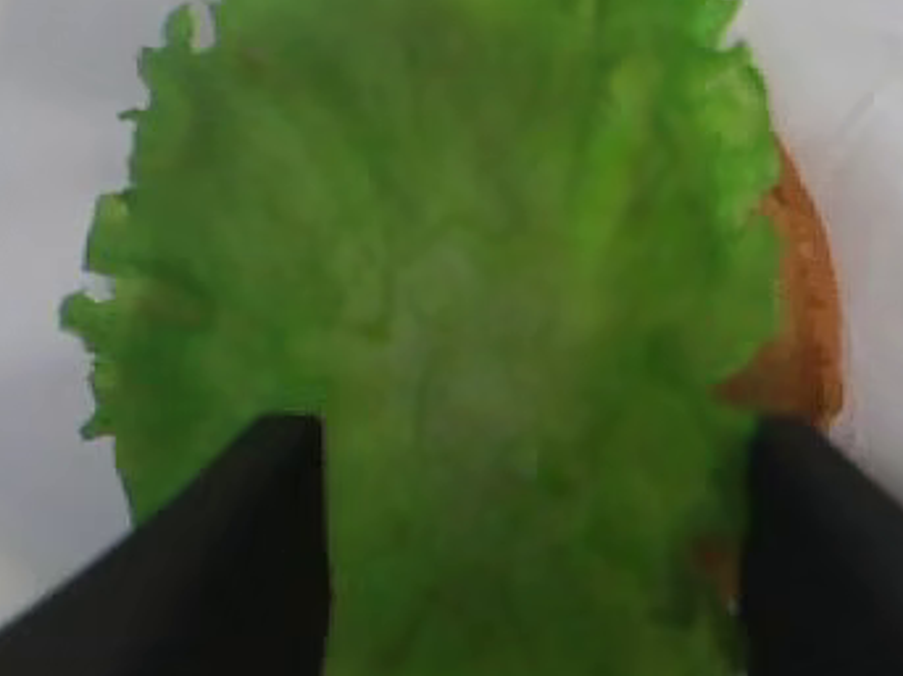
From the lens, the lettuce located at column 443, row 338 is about 16 centimeters away.
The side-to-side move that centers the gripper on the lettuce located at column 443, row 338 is 1 centimeter left.
